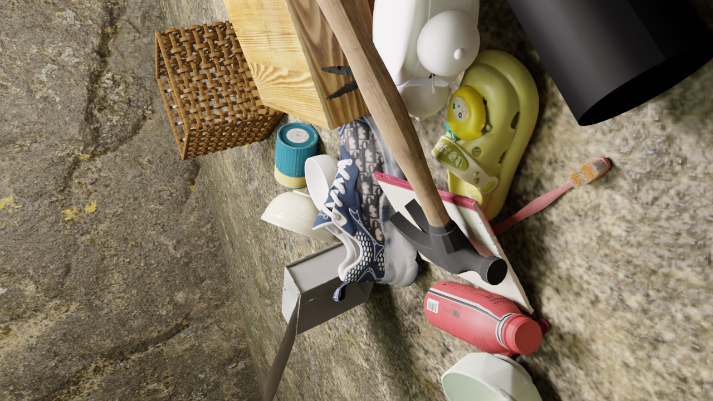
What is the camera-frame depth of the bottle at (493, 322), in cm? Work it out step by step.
Edges: (428, 290), (538, 347)
Physical span parallel to the image plane ≈ 13.8 cm
Apparent span = √((538 - 428)² + (347 - 290)²) = 124 px
Focal length ≈ 510 px
Depth = focal length · physical span / apparent span = 510 · 13.8 / 124 = 56.8 cm
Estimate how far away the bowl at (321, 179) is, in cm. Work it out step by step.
Edges: (323, 154), (318, 210)
Physical span parallel to the image plane ≈ 10.0 cm
Apparent span = √((323 - 318)² + (210 - 154)²) = 56 px
Depth = focal length · physical span / apparent span = 510 · 10.0 / 56 = 91.1 cm
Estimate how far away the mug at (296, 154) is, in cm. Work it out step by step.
Edges: (298, 122), (294, 189)
Physical span parallel to the image plane ≈ 13.1 cm
Apparent span = √((298 - 294)² + (189 - 122)²) = 67 px
Depth = focal length · physical span / apparent span = 510 · 13.1 / 67 = 99.7 cm
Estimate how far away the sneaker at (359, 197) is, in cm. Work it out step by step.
Edges: (365, 115), (393, 285)
Physical span parallel to the image plane ≈ 24.7 cm
Apparent span = √((393 - 365)² + (285 - 115)²) = 172 px
Depth = focal length · physical span / apparent span = 510 · 24.7 / 172 = 73.2 cm
